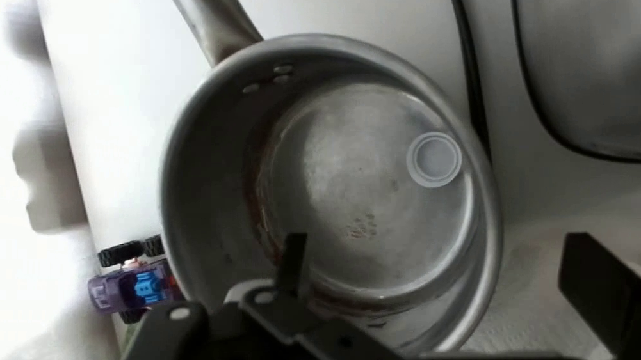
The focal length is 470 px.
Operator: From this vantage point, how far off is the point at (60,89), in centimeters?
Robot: roughly 35.6cm
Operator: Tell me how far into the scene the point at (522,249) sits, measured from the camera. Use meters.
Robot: roughly 0.246m
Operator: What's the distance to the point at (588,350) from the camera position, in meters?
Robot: roughly 0.234m
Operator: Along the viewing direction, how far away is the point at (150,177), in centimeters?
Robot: roughly 33.8cm
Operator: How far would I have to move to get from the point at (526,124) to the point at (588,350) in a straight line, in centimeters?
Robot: roughly 12.1cm
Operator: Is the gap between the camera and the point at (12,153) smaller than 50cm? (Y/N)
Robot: Y
